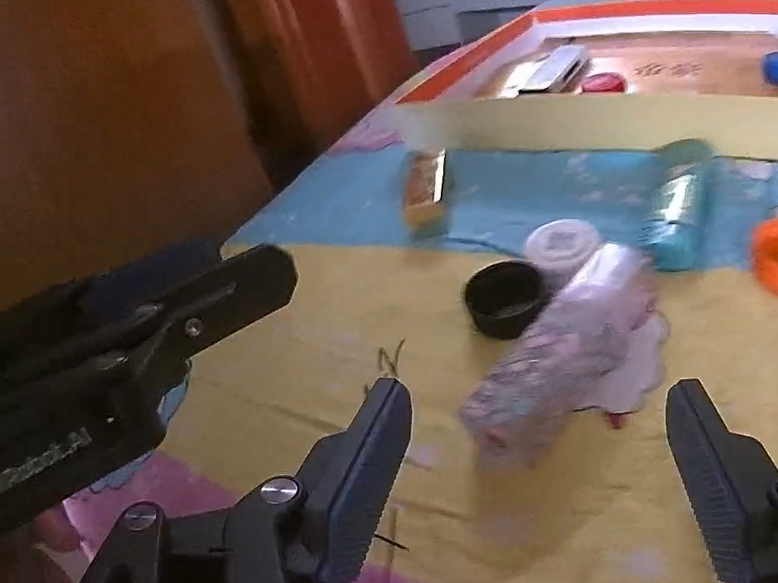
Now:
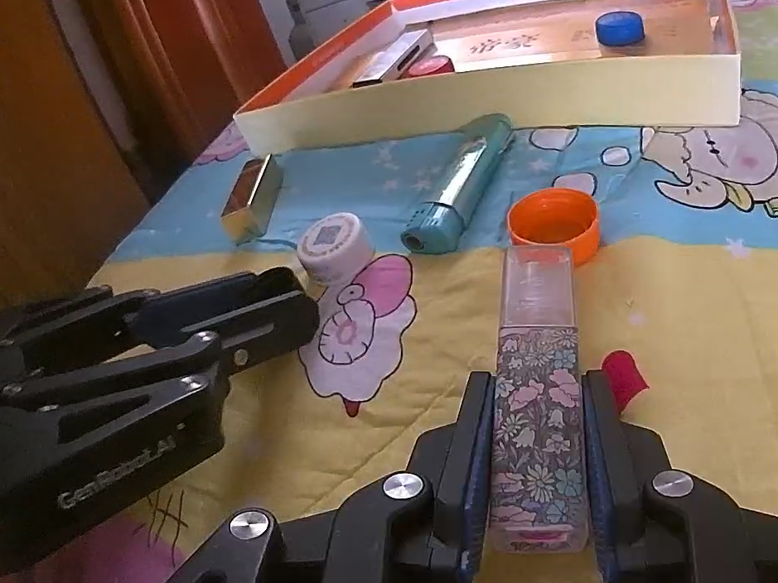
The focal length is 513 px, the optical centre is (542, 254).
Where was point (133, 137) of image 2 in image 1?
[248, 115]
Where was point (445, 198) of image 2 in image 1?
[672, 216]
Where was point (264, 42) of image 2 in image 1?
[396, 38]
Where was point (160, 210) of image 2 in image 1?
[294, 195]
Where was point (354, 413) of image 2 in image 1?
[617, 426]
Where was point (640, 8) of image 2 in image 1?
out of view
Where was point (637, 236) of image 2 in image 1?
out of view
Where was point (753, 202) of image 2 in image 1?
out of view
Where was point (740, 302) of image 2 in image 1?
out of view
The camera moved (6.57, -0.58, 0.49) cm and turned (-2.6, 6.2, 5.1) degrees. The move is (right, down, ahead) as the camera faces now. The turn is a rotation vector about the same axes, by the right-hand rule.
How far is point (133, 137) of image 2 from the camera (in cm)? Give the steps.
Match in image 1: (248, 115)
Lens distortion: too large to triangulate
Estimated depth ≈ 34.8 cm
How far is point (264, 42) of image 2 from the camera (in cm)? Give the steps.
Match in image 1: (396, 38)
Lens distortion: too large to triangulate
Estimated depth ≈ 41.6 cm
